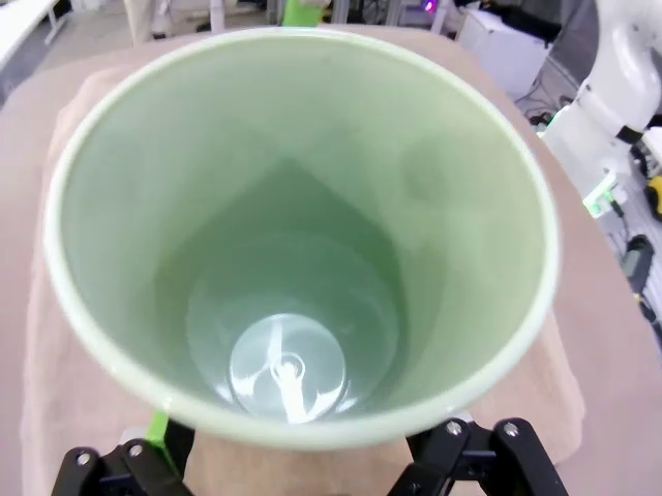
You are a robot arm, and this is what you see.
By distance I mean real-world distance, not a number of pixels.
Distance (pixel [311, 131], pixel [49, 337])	0.183 m.
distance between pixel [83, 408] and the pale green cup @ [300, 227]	0.148 m.
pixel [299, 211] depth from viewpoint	0.141 m.
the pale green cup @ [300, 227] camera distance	0.148 m.
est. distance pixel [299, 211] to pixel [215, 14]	1.629 m.
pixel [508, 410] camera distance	0.182 m.
